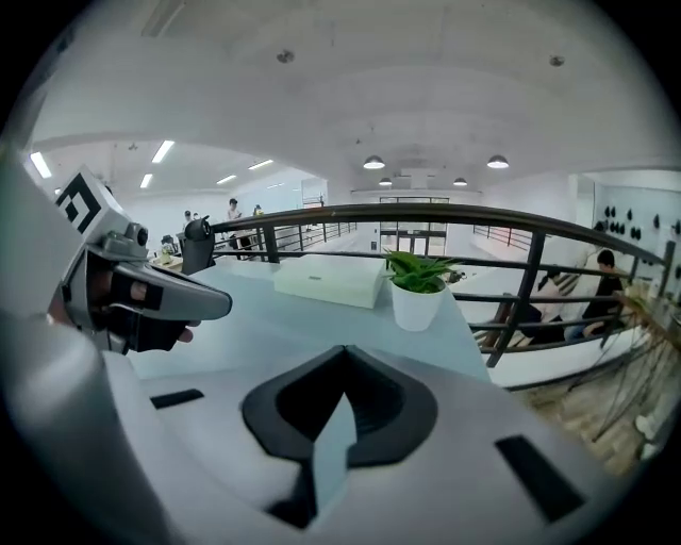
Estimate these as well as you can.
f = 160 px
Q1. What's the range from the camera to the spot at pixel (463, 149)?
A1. 3.69 meters

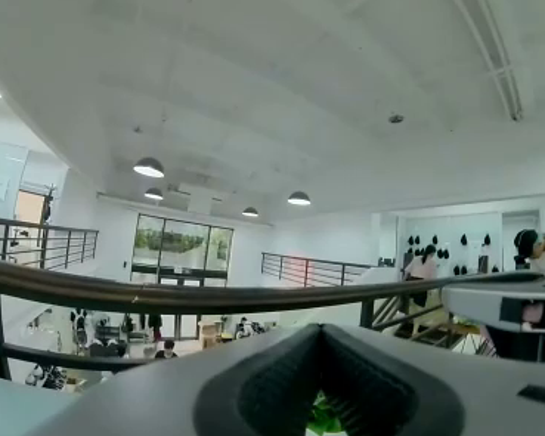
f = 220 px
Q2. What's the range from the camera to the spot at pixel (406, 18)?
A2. 1.56 meters

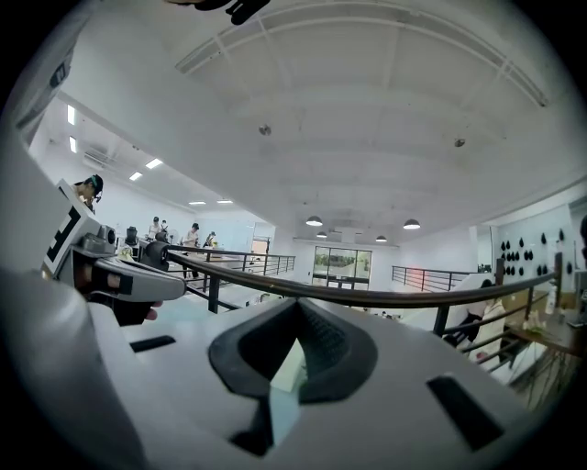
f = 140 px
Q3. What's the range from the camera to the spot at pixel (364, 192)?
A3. 4.32 meters

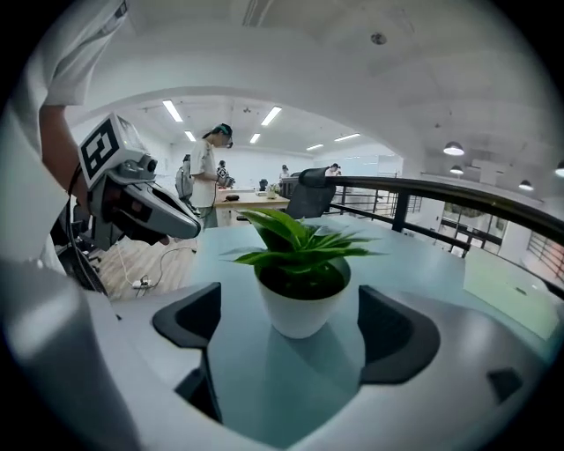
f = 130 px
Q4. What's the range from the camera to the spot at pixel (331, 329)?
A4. 0.15 meters

